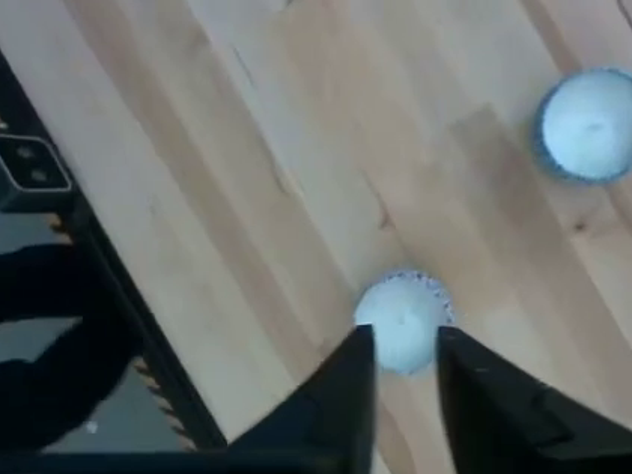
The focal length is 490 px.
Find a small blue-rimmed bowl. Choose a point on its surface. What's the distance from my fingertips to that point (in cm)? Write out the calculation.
Where the fingertips would meet: at (416, 350), depth ≈ 10.9 cm
Small blue-rimmed bowl: at (593, 125), depth ≈ 26.3 cm
Forward = object depth - fingertip depth = 26.3 - 10.9 = 15.4 cm
Right of the fingertips ≈ 11.1 cm
Down from the fingertips ≈ -9.5 cm
Total distance = √(forward² + right² + down²) = √(15.4² + 11.1² + (-9.5)²) = 21.2 cm
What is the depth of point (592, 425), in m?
0.064
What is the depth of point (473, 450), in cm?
8.2
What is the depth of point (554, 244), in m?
0.298
